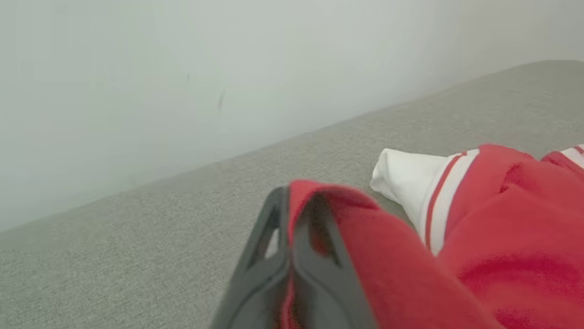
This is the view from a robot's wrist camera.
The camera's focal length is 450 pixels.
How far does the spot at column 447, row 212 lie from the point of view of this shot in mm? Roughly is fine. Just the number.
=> 238
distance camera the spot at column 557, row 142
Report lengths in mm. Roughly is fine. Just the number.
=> 388
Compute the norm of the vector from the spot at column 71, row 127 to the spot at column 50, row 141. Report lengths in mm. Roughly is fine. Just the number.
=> 27
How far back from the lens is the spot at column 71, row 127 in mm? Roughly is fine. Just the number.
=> 471
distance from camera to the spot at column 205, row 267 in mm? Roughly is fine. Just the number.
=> 260
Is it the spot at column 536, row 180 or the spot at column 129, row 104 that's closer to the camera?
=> spot at column 536, row 180
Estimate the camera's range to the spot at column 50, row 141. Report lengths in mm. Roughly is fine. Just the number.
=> 465
